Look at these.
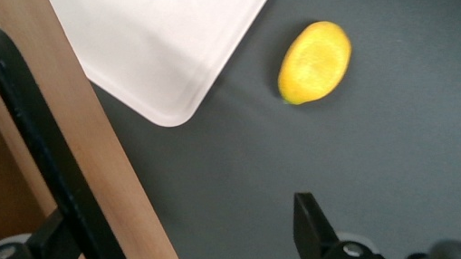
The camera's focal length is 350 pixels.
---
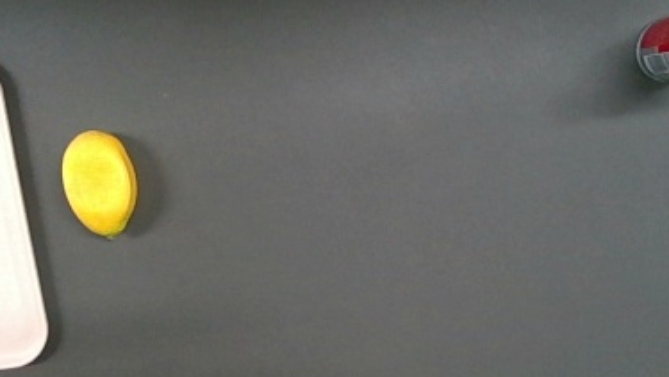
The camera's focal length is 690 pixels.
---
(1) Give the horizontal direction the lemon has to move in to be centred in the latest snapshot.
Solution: Right.
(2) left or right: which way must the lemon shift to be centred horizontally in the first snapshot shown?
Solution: Left.
